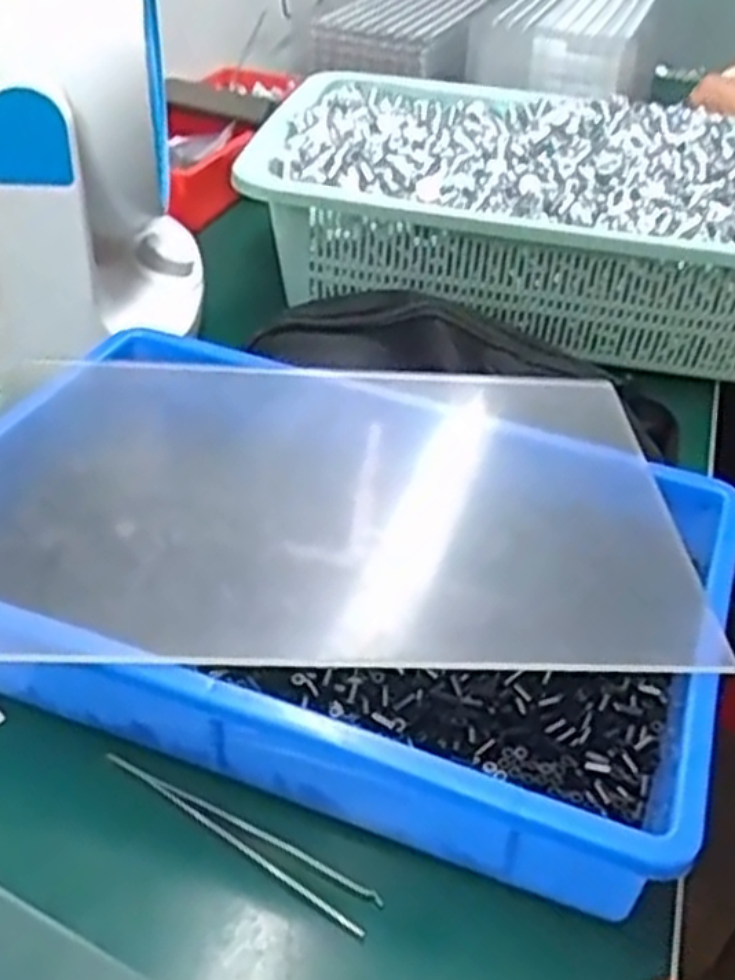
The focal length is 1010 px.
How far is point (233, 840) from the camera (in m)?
0.40
